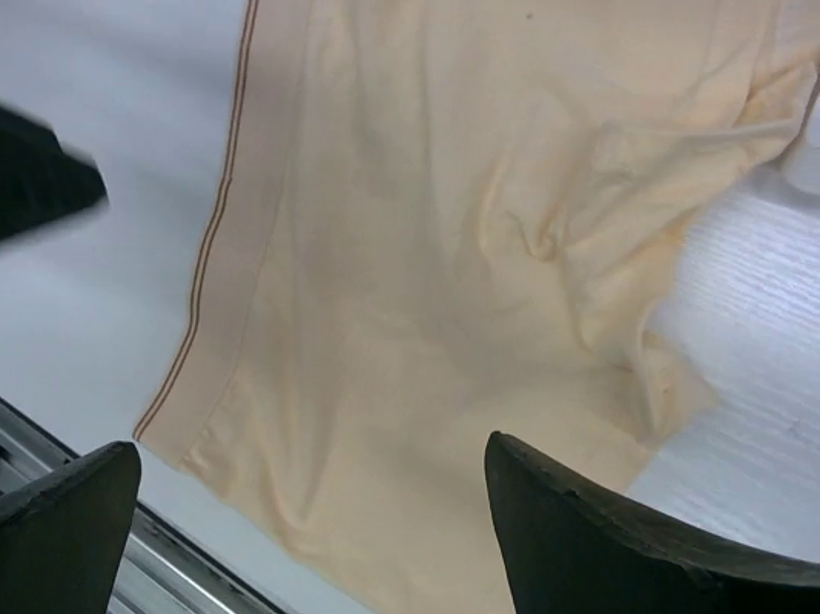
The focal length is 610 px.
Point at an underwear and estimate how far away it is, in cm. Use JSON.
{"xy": [452, 261], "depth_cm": 25.1}
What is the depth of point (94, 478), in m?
0.122
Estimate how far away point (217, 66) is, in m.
0.284
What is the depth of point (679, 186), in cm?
21.6
